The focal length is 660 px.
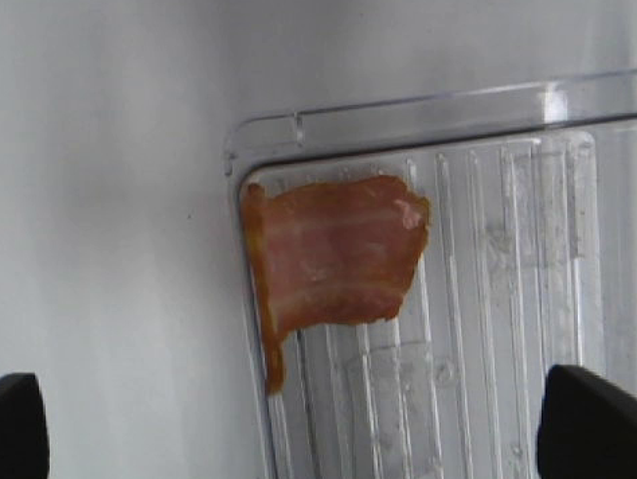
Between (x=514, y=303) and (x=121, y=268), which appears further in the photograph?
(x=514, y=303)

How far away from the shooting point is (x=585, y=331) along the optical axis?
9.90 inches

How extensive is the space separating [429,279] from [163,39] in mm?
122

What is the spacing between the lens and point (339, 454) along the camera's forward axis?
0.245m

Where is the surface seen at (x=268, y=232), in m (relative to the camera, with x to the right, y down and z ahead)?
(-0.017, -0.002, 0.220)

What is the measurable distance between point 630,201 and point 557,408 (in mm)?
155

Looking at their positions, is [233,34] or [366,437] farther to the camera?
[366,437]

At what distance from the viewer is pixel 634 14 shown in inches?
9.32

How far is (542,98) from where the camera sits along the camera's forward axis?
236 mm

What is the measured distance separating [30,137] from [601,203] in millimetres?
198

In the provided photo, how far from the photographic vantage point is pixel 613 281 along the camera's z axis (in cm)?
25.0

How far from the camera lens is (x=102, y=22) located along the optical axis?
21.0cm

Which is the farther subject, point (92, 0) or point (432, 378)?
point (432, 378)

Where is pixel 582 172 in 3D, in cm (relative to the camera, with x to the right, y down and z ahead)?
(9.4, -2.4, 24.2)

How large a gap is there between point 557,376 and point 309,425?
139 mm

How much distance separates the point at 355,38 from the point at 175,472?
0.164 meters

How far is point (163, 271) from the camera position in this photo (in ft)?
0.736

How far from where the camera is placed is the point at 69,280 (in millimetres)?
220

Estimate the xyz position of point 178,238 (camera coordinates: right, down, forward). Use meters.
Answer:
(-0.048, 0.000, 0.224)

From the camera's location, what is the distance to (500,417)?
0.828ft

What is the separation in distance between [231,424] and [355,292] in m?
0.065
